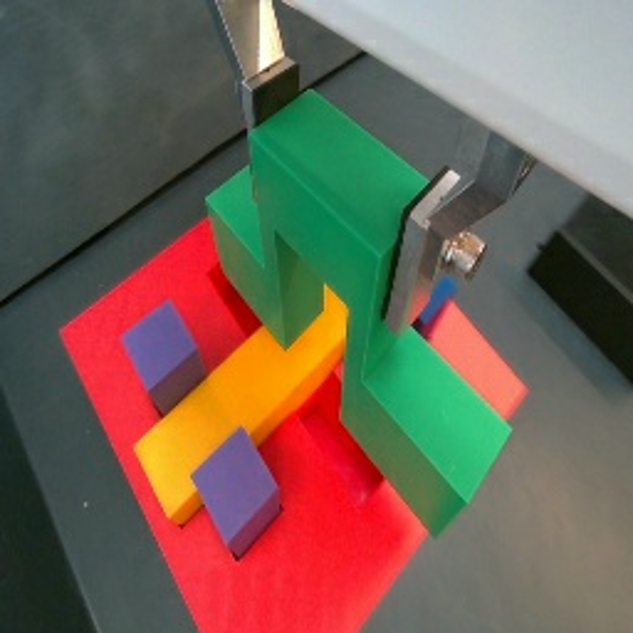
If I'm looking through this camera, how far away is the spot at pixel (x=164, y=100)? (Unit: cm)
36.2 centimetres
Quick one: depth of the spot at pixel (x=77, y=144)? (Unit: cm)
33.3 centimetres
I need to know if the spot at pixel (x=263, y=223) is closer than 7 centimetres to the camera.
No
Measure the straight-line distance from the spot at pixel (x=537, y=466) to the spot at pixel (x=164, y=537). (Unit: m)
0.275 metres
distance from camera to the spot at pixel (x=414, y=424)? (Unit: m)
0.153 metres
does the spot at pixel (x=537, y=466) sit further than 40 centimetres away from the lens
No
